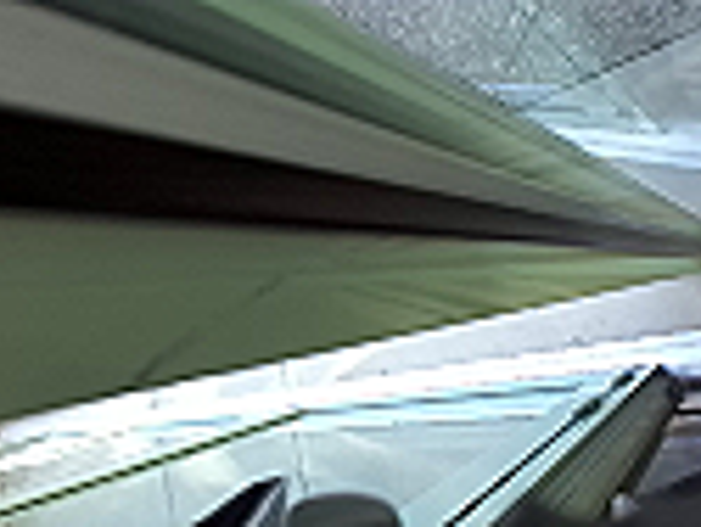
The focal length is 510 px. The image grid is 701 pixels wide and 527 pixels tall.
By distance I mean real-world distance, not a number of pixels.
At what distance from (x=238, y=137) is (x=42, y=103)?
1.90 inches

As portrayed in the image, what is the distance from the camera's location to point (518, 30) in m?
1.071

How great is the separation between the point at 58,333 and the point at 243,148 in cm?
6.6

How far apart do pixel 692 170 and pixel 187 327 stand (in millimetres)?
1059

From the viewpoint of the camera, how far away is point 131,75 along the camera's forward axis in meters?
0.124

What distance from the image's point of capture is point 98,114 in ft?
0.386

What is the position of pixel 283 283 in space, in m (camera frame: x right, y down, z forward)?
(-0.022, 0.007, 0.171)

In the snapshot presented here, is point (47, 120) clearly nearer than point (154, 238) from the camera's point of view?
Yes

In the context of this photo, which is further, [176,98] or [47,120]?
[176,98]

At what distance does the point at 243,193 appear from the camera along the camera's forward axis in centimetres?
14.9

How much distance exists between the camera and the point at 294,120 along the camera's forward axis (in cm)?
16.0

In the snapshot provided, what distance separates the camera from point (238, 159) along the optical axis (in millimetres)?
146

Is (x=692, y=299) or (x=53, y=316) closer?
(x=53, y=316)

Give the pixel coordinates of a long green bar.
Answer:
[339,288]

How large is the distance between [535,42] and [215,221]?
1.112 meters

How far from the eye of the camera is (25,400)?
11.9 cm

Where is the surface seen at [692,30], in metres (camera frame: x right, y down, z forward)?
(0.645, -0.441, 0.912)

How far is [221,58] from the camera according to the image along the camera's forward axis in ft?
0.505
